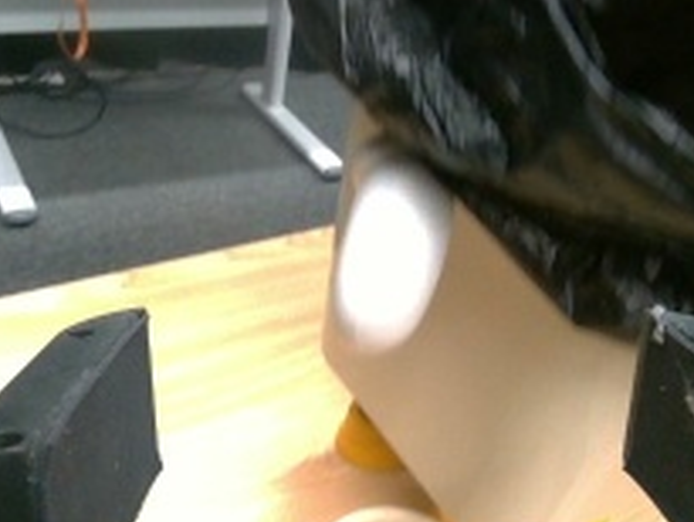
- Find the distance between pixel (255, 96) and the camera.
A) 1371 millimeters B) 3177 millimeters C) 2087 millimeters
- C) 2087 millimeters
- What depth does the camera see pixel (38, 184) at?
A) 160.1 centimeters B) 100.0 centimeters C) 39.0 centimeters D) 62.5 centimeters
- A) 160.1 centimeters
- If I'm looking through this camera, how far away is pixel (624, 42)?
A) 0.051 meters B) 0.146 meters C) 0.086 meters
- B) 0.146 meters
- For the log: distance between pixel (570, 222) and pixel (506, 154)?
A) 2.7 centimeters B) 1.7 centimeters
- A) 2.7 centimeters
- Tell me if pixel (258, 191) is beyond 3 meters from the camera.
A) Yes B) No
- B) No
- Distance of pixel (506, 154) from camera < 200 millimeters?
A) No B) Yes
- B) Yes
